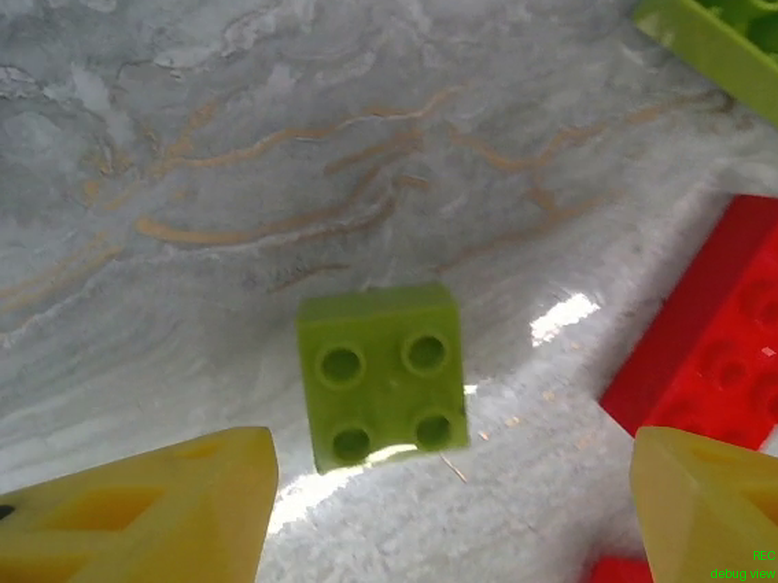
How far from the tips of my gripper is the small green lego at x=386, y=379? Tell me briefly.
It measures 20 mm.
